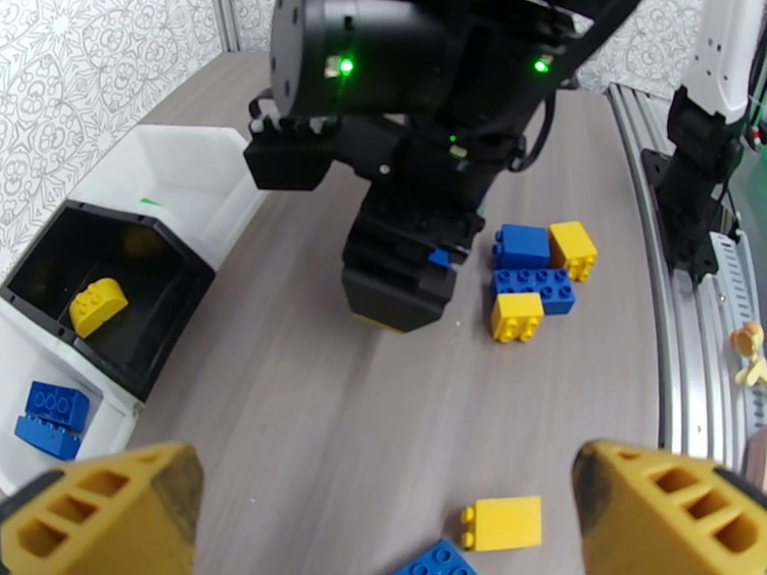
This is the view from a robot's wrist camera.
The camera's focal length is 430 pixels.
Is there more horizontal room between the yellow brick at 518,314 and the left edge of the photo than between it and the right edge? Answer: Yes
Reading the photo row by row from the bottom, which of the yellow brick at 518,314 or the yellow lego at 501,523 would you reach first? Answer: The yellow lego
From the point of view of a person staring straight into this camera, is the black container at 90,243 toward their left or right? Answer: Right
